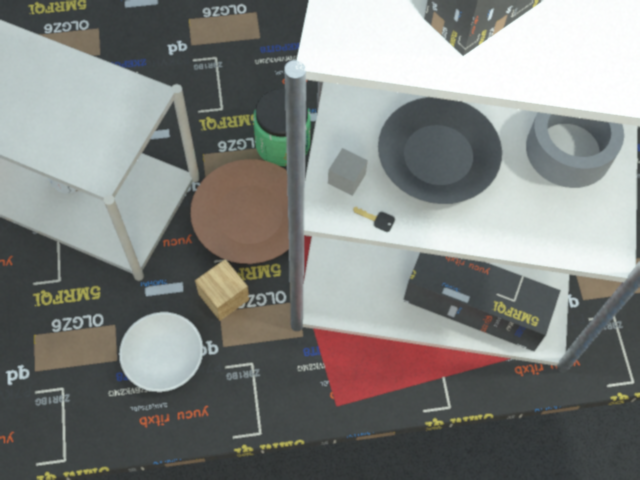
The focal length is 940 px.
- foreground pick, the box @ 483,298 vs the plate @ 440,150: The plate.
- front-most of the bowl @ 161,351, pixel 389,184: Pixel 389,184.
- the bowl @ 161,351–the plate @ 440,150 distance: 1.7 ft.
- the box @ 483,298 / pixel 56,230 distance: 2.2 ft.
